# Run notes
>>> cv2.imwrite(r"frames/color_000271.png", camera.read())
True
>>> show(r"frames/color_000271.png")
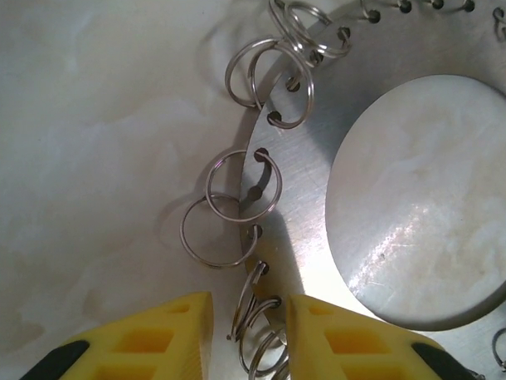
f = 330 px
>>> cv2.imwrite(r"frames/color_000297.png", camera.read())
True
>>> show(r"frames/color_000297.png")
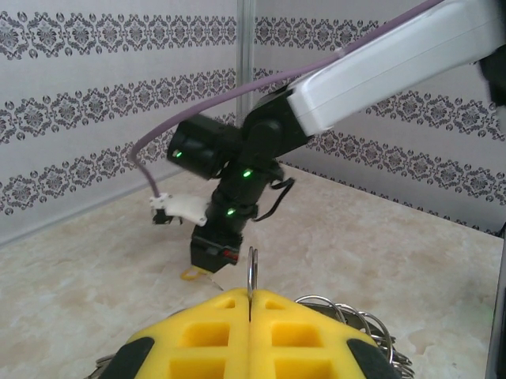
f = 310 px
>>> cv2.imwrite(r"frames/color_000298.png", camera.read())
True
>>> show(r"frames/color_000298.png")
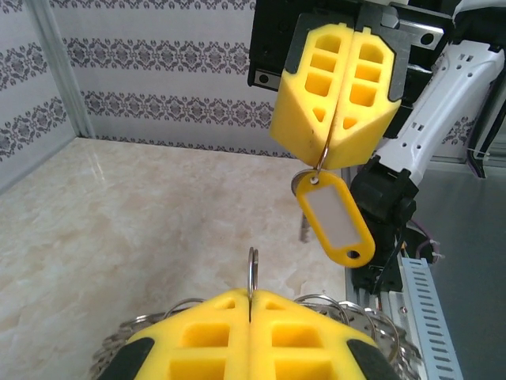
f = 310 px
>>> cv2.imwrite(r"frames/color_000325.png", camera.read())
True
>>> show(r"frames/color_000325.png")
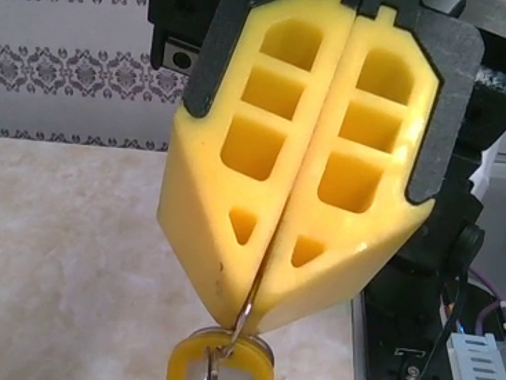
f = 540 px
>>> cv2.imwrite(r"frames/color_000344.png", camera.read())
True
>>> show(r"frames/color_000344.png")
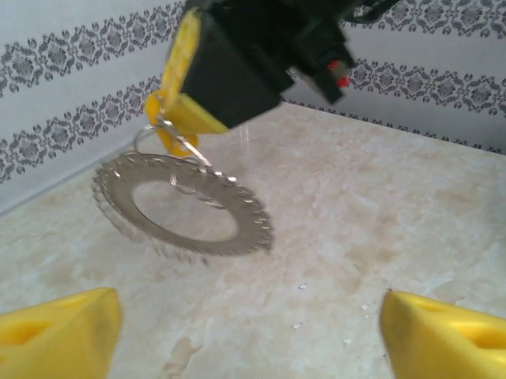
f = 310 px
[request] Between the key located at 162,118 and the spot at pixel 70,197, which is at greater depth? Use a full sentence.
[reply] Looking at the key located at 162,118 and the spot at pixel 70,197, the one further back is the spot at pixel 70,197.
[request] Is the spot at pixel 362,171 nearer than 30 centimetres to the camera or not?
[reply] No
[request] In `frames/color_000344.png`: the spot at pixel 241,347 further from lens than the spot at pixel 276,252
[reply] No
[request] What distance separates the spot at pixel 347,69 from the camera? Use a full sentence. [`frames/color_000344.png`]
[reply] The spot at pixel 347,69 is at a depth of 14.8 centimetres.
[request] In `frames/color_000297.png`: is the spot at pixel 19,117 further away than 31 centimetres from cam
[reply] Yes
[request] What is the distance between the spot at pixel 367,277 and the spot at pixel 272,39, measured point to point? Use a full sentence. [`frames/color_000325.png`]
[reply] The vector from the spot at pixel 367,277 to the spot at pixel 272,39 has a length of 5.1 centimetres.
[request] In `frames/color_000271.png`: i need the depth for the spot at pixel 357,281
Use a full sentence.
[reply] Looking through the camera, the spot at pixel 357,281 is about 10.9 centimetres away.
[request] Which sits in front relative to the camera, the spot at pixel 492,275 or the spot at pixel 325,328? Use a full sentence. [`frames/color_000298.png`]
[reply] The spot at pixel 492,275 and the spot at pixel 325,328 differ in depth, and the closer of them is the spot at pixel 325,328.
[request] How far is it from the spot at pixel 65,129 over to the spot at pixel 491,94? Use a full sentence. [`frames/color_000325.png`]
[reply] The distance from the spot at pixel 65,129 to the spot at pixel 491,94 is 77.0 centimetres.
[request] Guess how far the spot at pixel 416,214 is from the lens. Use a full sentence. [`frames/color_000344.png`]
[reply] The spot at pixel 416,214 sits 45.6 centimetres from the camera.
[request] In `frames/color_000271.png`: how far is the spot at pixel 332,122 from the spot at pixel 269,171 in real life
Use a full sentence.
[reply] Between the spot at pixel 269,171 and the spot at pixel 332,122, the distance is 2.6 centimetres.
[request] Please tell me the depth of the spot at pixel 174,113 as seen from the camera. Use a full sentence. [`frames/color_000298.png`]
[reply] The distance between the lens and the spot at pixel 174,113 is 82.4 centimetres.
